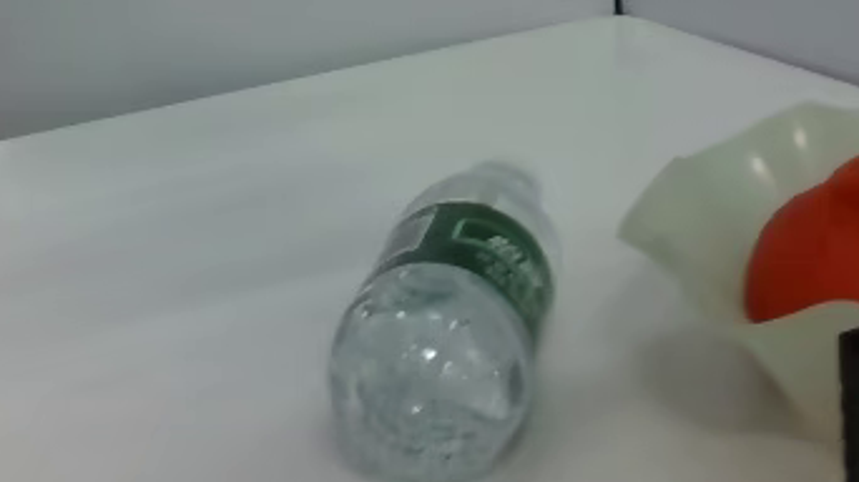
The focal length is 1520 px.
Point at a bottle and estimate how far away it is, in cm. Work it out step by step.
Position in the image: (435, 345)
Edge pixels: (352, 301), (536, 340)
Apparent span = √((536 − 352)² + (340 − 301)²) = 188 px
True span ≈ 5.5 cm
Distance from the camera = focal length × true span ÷ apparent span = 1520 × 5.5 ÷ 188 = 44.5 cm
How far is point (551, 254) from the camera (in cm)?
50.6
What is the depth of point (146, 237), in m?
0.681
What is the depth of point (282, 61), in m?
0.934
